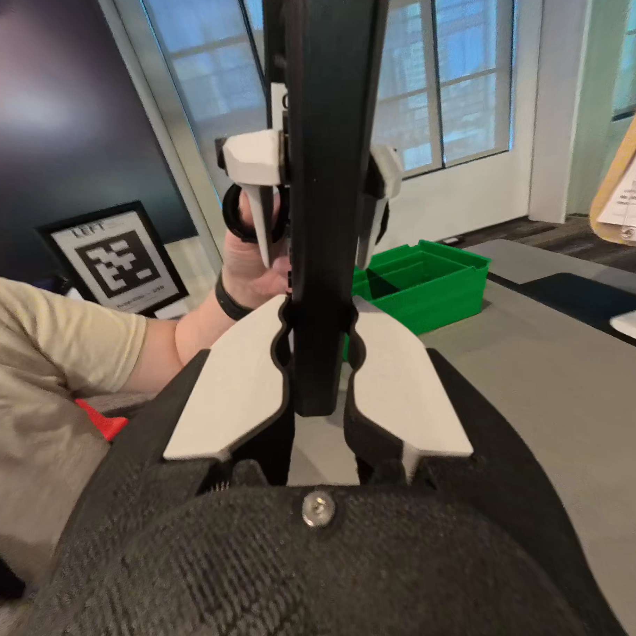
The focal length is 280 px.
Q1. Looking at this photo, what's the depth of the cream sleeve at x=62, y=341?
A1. 12.9 inches

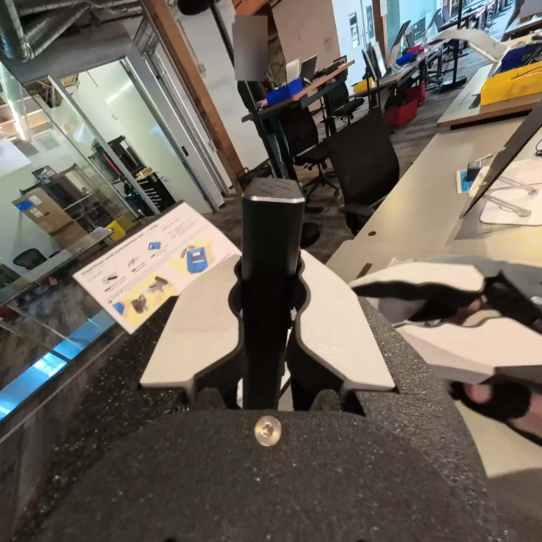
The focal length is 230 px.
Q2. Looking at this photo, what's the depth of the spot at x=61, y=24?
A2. 89.2 inches

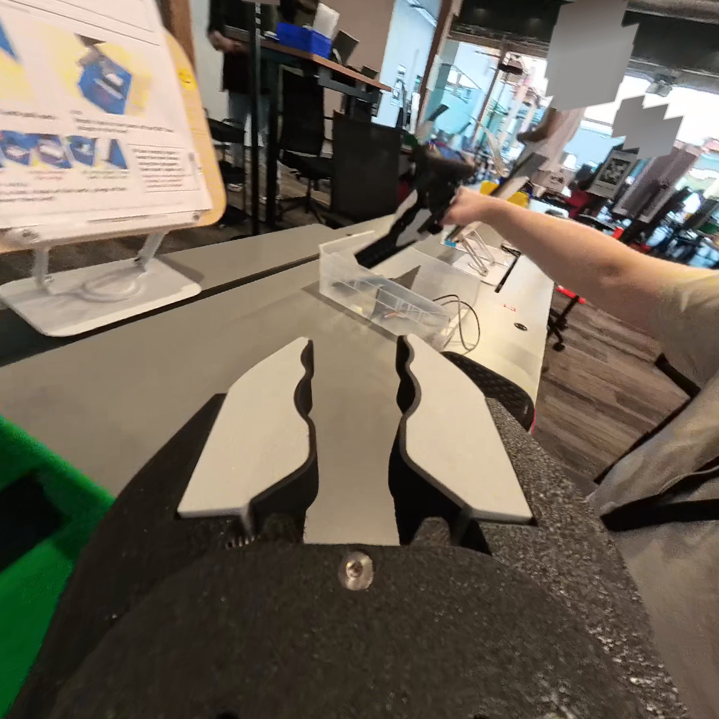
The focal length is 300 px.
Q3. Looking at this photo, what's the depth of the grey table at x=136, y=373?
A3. 15.1 inches

